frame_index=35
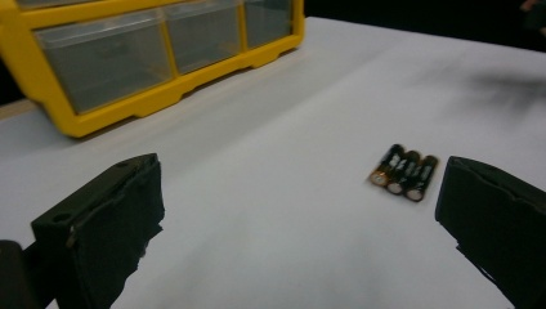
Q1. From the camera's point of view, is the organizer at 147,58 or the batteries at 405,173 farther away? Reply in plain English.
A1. The more distant is the organizer.

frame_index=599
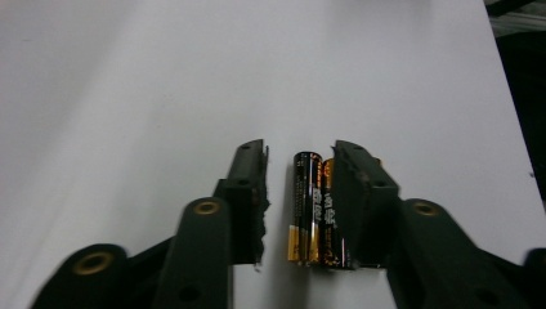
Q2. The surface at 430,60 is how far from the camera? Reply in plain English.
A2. The depth is 17.6 centimeters.

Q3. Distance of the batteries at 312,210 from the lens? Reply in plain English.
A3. Somewhere near 11.9 centimeters.

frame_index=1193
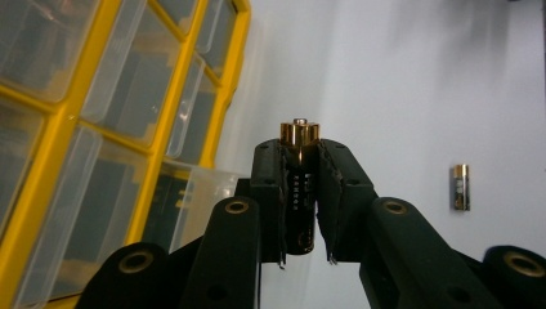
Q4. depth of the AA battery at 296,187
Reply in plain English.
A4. About 9.3 centimeters from the camera.

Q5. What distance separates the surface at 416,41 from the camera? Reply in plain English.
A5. I'd estimate 36.0 centimeters.

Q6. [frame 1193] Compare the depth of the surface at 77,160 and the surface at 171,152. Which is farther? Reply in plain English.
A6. The surface at 171,152, by depth.

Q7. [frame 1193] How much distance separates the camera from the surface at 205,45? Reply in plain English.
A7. Looks like 30.9 centimeters.

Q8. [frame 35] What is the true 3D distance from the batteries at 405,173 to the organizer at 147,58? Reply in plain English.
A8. Around 28.7 centimeters, point to point.

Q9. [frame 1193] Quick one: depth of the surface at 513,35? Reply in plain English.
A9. Maybe 33.6 centimeters.

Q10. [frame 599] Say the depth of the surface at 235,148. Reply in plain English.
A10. 14.7 centimeters or so.

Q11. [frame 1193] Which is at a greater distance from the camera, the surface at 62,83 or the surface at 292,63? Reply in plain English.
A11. The more distant is the surface at 292,63.

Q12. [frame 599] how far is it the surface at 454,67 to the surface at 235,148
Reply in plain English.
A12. Just about 14.6 centimeters.

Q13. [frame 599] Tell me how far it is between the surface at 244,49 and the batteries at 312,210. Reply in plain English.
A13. About 11.4 centimeters, straight-line.

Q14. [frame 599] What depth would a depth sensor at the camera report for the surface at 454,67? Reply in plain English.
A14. Roughly 17.4 centimeters from the viewpoint.

